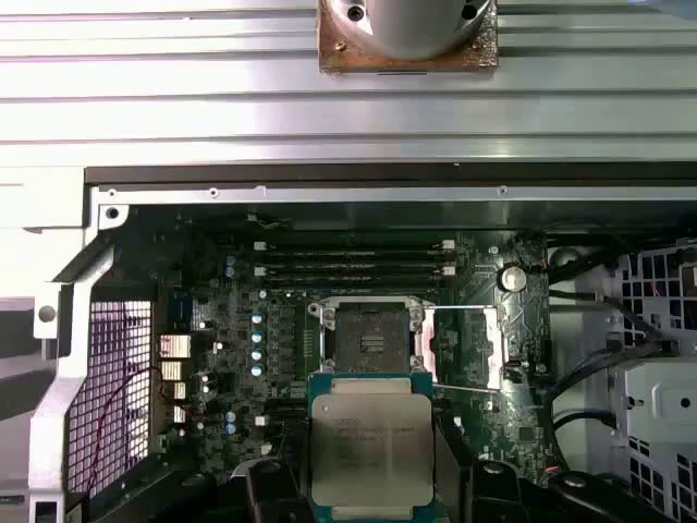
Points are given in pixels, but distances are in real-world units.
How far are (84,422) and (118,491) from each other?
6.8cm

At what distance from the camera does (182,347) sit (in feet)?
1.057

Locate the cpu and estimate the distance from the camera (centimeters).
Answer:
(374,441), 15.0 centimeters

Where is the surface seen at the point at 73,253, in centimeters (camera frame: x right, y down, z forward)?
(-13.3, -0.6, 20.8)

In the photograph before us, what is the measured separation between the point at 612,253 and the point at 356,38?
279mm

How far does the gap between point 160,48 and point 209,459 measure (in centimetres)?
36.1

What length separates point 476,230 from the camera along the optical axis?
0.353m

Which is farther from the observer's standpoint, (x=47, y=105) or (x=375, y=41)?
(x=47, y=105)

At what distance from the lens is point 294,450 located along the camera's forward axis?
0.127 m

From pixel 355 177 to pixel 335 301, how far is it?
162 millimetres

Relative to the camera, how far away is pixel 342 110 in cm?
38.2

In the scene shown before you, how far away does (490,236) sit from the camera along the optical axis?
0.352 m

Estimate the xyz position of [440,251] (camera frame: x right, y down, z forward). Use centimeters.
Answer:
(7.5, -1.2, 34.6)

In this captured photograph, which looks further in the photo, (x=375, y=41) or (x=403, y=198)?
(x=375, y=41)

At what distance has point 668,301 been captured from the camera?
300mm

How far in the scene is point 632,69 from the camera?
0.375 metres

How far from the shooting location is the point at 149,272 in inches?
11.17

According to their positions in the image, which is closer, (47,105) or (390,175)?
(390,175)
